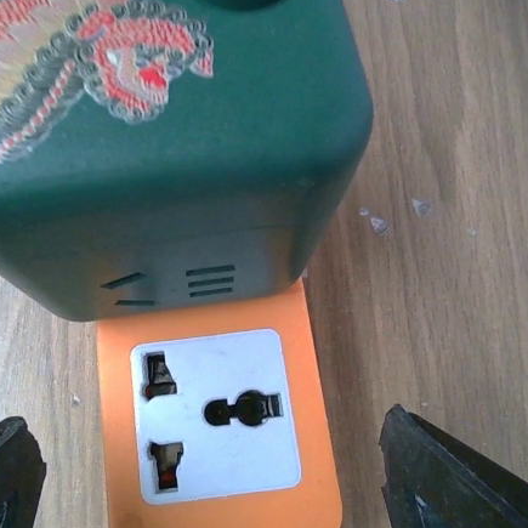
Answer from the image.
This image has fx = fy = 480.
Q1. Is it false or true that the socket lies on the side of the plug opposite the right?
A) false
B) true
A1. A)

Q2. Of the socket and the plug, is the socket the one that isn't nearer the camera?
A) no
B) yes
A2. B)

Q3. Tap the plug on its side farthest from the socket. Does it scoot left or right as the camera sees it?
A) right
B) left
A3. A)

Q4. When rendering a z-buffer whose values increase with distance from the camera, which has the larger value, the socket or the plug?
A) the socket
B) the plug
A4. A)

